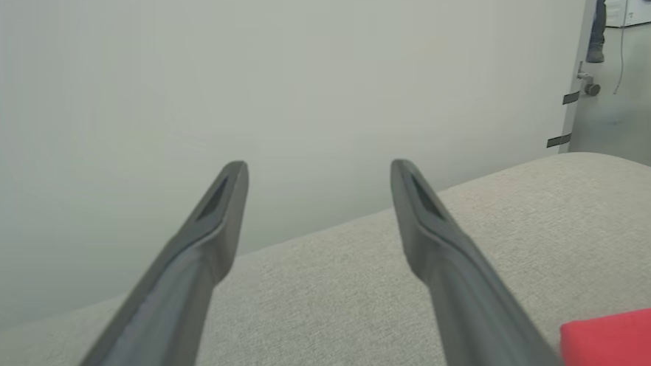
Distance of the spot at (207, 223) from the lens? roughly 0.079m
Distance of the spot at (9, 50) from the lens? roughly 0.404m
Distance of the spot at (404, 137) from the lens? roughly 0.641m
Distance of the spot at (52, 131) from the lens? roughly 0.465m
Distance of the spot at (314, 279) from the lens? roughly 0.371m
